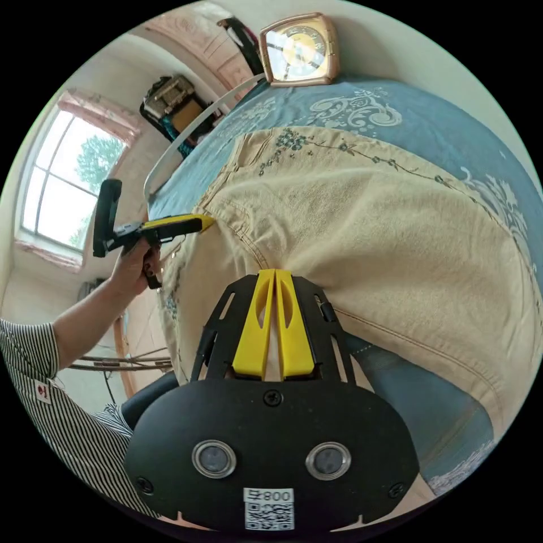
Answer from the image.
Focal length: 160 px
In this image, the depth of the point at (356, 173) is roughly 21cm.
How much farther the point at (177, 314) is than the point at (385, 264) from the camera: 15cm.
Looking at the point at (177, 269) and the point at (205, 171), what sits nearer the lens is the point at (177, 269).
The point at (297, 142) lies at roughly 28cm from the camera.
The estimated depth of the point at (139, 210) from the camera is 242cm.
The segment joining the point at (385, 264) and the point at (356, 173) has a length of 16cm.
